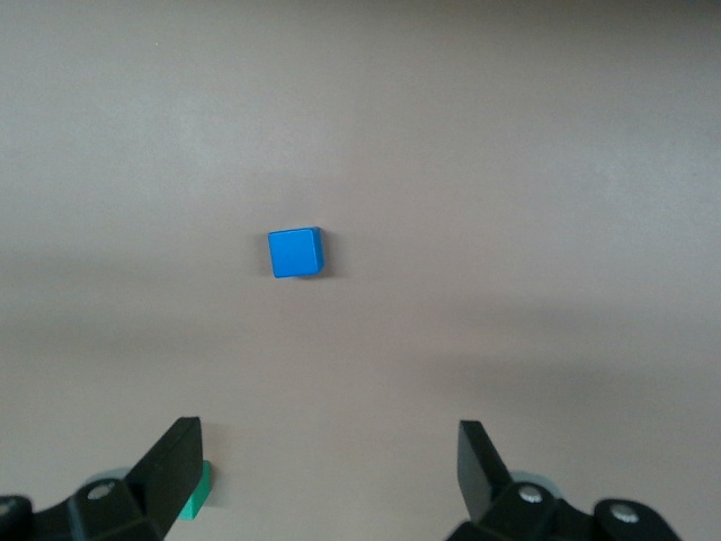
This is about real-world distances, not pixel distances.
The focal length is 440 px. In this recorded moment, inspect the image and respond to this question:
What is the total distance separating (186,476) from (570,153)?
492 millimetres

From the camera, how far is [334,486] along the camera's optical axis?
563 millimetres

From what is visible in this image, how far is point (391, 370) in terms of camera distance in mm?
534

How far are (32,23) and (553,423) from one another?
30.25 inches

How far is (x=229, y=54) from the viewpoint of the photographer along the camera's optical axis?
0.484 metres

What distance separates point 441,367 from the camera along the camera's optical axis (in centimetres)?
53.0

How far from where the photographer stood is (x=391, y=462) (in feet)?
1.816

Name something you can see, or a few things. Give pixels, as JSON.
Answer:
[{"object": "green cube", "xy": [195, 496]}]

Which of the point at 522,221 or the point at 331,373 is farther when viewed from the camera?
the point at 331,373

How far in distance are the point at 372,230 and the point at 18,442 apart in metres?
0.546

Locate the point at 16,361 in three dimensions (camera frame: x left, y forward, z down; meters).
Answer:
(0.446, 0.555, 0.114)

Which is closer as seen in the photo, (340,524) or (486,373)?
(486,373)

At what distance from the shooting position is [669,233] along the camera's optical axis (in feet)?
1.618

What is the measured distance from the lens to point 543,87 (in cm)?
47.5

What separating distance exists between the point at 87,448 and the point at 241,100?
48.9 cm

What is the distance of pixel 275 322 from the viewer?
53.1 cm

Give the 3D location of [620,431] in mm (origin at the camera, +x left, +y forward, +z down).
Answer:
(-317, 533, 196)

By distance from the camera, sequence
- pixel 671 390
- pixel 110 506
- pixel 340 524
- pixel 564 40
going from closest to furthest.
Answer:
1. pixel 110 506
2. pixel 564 40
3. pixel 671 390
4. pixel 340 524
